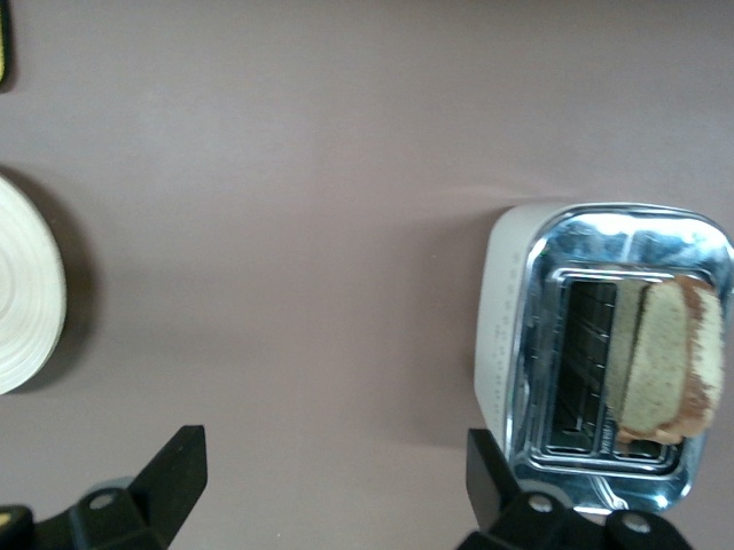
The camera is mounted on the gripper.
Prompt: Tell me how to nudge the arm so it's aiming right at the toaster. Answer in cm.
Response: 15.0 cm right and 5.4 cm up

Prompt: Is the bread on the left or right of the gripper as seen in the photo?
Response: right

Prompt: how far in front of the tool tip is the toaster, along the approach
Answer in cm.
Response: 16.5 cm

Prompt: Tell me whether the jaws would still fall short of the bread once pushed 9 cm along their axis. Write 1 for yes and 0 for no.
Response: 1

